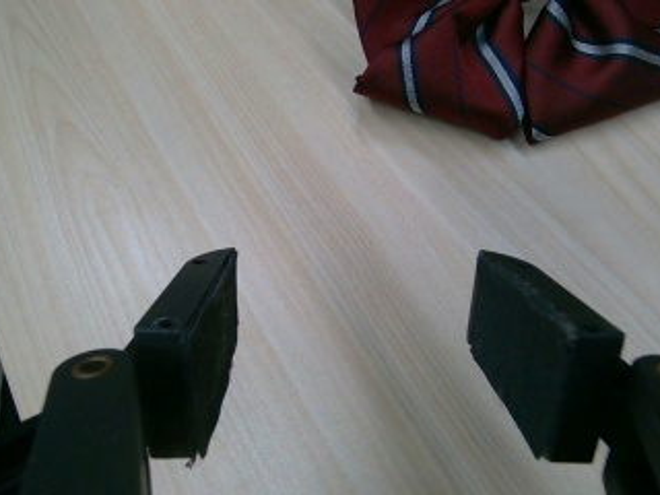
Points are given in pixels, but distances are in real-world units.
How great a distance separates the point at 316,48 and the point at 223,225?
9.6 cm

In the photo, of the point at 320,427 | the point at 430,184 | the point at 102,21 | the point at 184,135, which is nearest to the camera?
the point at 320,427

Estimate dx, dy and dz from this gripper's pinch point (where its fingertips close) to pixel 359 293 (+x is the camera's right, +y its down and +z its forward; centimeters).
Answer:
(0.8, 1.2, 6.4)

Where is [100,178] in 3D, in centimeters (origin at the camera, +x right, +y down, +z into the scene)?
(-11.0, -3.3, 20.9)

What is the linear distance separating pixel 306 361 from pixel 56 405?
0.389ft

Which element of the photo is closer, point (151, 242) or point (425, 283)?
point (425, 283)

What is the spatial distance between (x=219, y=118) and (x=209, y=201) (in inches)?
1.65

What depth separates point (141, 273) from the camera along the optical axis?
0.628 ft

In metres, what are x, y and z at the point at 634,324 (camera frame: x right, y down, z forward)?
(0.106, 0.027, 0.161)

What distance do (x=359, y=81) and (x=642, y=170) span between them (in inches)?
4.50

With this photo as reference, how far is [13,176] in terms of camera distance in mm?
216

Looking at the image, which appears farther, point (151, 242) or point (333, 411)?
point (151, 242)

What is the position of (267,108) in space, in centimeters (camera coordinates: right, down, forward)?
(-2.9, -6.5, 20.7)

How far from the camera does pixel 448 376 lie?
0.16 meters

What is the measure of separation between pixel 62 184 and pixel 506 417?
217mm

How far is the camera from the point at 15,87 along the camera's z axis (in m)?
0.23

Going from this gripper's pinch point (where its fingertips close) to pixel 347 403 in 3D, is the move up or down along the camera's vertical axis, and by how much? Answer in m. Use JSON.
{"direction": "down", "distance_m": 0.051}

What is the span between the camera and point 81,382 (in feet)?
0.20

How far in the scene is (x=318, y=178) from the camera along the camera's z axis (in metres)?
0.19

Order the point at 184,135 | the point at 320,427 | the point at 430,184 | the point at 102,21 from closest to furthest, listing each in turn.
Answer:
1. the point at 320,427
2. the point at 430,184
3. the point at 184,135
4. the point at 102,21

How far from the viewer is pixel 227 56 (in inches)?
8.61

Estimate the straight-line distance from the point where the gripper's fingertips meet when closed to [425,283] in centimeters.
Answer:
7.0

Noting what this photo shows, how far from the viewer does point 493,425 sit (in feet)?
0.51

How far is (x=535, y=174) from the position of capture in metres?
0.18

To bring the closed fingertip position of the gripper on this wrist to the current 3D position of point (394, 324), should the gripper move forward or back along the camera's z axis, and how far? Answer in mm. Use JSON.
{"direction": "forward", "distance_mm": 58}
